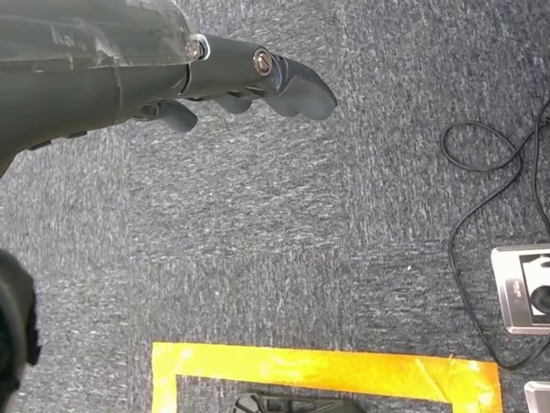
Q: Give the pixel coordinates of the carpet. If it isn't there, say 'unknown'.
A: column 311, row 216
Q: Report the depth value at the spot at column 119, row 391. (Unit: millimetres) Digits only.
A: 696
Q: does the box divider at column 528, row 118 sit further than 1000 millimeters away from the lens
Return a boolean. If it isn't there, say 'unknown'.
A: unknown
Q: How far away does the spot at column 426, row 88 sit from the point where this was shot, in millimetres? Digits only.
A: 608
